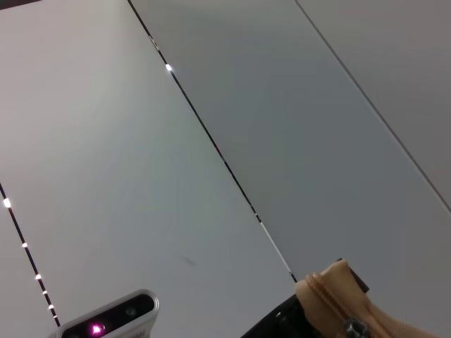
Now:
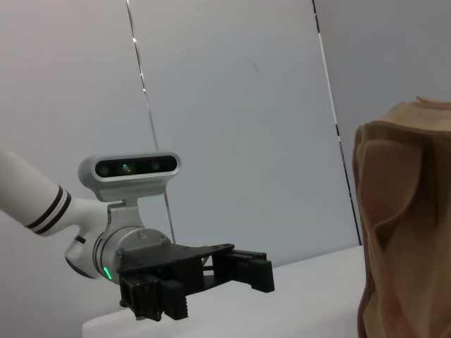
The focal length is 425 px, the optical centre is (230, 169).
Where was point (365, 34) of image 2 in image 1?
[288, 194]
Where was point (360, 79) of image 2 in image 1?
[302, 239]
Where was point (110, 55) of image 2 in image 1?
[11, 311]
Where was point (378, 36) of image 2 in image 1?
[300, 195]
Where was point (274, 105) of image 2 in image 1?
[221, 294]
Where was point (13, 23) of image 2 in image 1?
out of view
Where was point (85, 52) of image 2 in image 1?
out of view
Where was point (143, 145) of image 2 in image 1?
out of view
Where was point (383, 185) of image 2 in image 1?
out of view
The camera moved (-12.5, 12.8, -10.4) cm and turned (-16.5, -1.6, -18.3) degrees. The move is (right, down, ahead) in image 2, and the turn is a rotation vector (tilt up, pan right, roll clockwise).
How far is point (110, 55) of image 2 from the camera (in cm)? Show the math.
Same point in image 1: (11, 311)
Lens distortion: small
Corrected for the turn = (11, 311) rotated by (16.5, 1.6, 18.3) degrees = (19, 115)
Shift in x = 19 - 110 = -91 px
Pixels from centre = 19 - 230 = -211 px
Depth = (focal length * move right - pixels from centre * move ahead) / shift = (425 * (-12.5) - (-211) * (-10.4)) / (-91) = (-5312.5 - 2194.4) / (-91) = -7506.9 / (-91) = 82.5 cm
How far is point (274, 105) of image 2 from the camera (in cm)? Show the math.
Same point in image 1: (221, 294)
Lens distortion: small
Corrected for the turn = (221, 294) rotated by (16.5, 1.6, 18.3) degrees = (215, 163)
Shift in x = 215 - 274 = -59 px
Pixels from centre = 215 - 230 = -15 px
Depth = (focal length * move right - pixels from centre * move ahead) / shift = (425 * (-12.5) - (-15) * (-10.4)) / (-59) = (-5312.5 - 156) / (-59) = -5468.5 / (-59) = 92.7 cm
